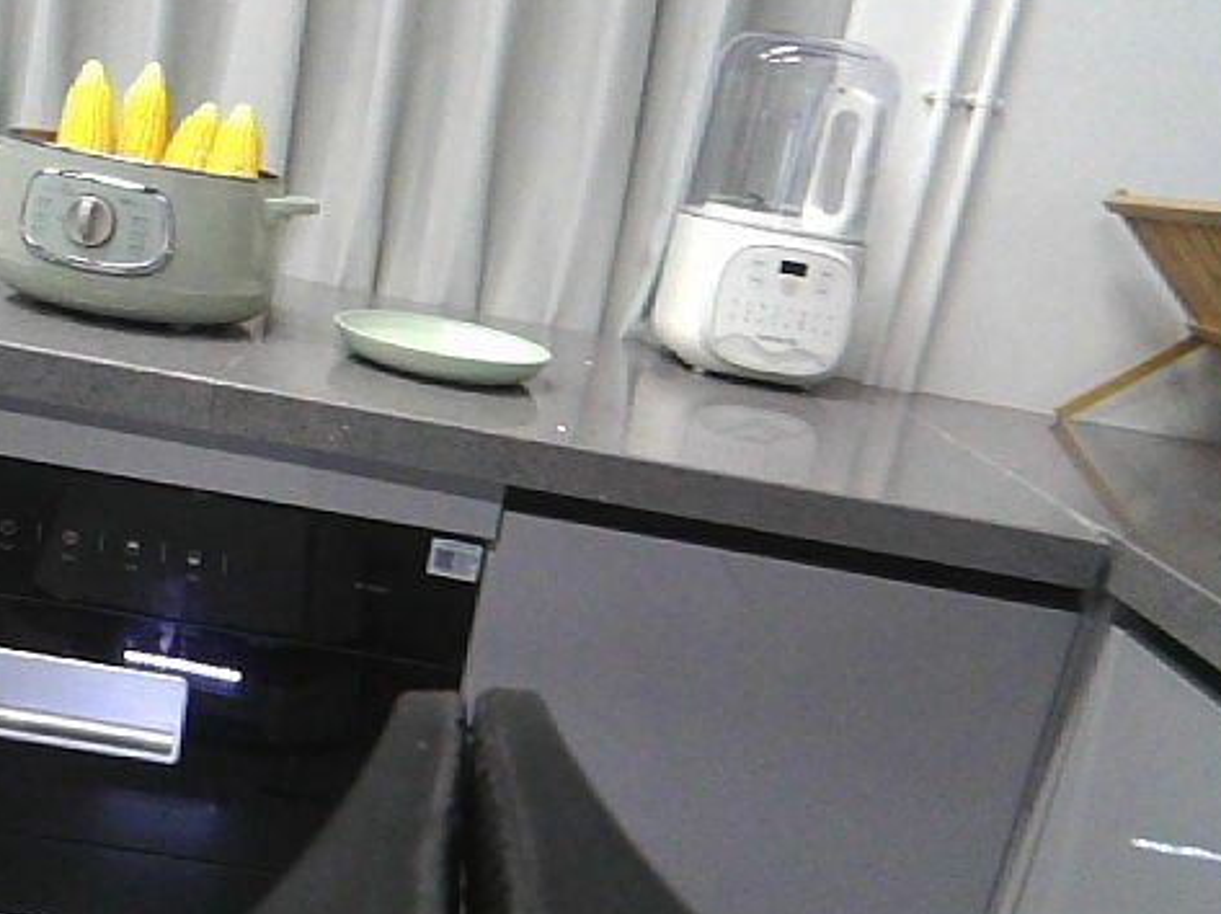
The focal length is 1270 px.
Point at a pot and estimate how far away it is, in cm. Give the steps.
Position in the image: (109, 236)
Opposite edges: (117, 316), (146, 164)
Apparent size = √((146 - 117)² + (316 - 164)²) = 155 px
Actual size ≈ 12.4 cm
Depth = focal length · actual size / apparent size = 1270 · 12.4 / 155 = 101.6 cm
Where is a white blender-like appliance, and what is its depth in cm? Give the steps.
Position in the image: (760, 282)
Opposite edges: (740, 376), (807, 37)
Apparent size = √((807 - 740)² + (376 - 37)²) = 346 px
Actual size ≈ 36.2 cm
Depth = focal length · actual size / apparent size = 1270 · 36.2 / 346 = 132.9 cm
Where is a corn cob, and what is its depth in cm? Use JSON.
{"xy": [89, 109], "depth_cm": 115.1}
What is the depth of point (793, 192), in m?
1.413
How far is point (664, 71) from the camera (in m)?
1.505
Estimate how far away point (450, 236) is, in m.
1.539
